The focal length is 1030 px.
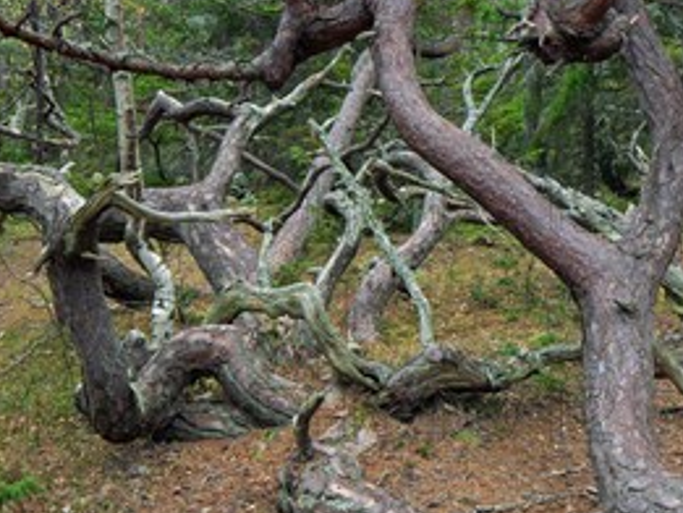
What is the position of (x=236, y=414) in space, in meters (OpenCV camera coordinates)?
(-0.59, 0.92, 6.17)

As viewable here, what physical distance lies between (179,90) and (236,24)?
977 millimetres

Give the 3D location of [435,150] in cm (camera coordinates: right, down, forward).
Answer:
(50, -56, 540)

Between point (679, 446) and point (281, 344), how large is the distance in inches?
110

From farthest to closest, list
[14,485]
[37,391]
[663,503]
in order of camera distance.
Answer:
1. [37,391]
2. [14,485]
3. [663,503]

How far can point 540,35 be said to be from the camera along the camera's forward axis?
5.42 meters

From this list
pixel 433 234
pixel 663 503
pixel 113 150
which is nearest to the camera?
pixel 663 503

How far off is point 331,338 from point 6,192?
179 centimetres

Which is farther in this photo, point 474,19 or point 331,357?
point 474,19

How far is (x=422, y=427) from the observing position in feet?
19.1

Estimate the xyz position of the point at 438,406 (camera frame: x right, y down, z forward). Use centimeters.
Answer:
(57, 89, 603)

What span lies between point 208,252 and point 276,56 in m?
2.63

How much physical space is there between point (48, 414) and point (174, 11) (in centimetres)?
645

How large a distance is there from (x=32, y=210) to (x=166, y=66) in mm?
1025

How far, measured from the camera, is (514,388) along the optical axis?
6.46m

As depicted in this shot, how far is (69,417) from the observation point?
6.45 meters

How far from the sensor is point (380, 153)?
854 cm

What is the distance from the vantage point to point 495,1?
28.2ft

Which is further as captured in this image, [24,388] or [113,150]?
[113,150]

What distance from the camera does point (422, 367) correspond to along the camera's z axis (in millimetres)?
5774

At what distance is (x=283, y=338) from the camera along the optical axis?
7.18 metres

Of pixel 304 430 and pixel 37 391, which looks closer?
pixel 304 430

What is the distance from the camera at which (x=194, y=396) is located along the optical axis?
21.5 feet
